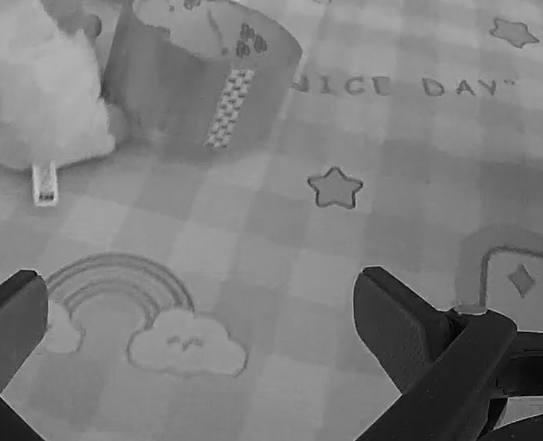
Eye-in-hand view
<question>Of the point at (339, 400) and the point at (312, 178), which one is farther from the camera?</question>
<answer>The point at (312, 178).</answer>
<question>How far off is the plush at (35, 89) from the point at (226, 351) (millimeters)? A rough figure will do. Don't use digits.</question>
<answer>One hundred thirty-two millimetres.</answer>
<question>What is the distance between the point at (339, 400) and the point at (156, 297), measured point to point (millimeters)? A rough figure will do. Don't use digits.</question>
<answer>Eighty-two millimetres.</answer>
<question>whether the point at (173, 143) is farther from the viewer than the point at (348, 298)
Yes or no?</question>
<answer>Yes.</answer>
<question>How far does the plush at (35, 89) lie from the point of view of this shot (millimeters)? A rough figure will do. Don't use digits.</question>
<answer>Two hundred forty-two millimetres.</answer>
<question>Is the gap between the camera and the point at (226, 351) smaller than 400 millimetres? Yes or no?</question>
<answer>Yes.</answer>
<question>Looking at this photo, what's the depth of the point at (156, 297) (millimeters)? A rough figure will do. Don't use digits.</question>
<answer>Two hundred forty-three millimetres.</answer>
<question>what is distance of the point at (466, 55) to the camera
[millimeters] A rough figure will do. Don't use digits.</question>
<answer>Three hundred sixty-one millimetres.</answer>
